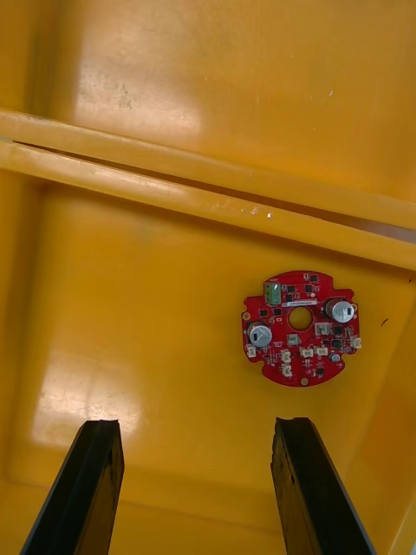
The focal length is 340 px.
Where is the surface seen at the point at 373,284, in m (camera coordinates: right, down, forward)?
(0.136, 0.012, 0.267)

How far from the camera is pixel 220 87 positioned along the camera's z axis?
0.239m

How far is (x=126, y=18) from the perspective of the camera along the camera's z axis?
0.755ft

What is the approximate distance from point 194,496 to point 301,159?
303 mm

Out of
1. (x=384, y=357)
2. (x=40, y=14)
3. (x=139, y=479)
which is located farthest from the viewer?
(x=139, y=479)

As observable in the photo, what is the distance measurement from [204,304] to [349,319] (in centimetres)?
10.8

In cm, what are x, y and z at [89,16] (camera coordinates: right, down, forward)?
(-7.5, -17.2, 23.0)

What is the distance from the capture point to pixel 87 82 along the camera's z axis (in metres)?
0.238

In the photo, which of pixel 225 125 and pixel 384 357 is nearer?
pixel 225 125

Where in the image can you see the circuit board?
(300,328)

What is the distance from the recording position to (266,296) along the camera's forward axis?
26.3 centimetres

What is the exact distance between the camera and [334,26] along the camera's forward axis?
230 millimetres

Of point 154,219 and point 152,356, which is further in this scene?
point 152,356

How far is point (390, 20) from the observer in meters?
0.229

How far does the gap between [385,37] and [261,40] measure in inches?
3.35

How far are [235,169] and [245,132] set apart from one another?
73 mm

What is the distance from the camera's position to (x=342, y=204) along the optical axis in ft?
0.627

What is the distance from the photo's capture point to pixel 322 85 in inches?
9.37
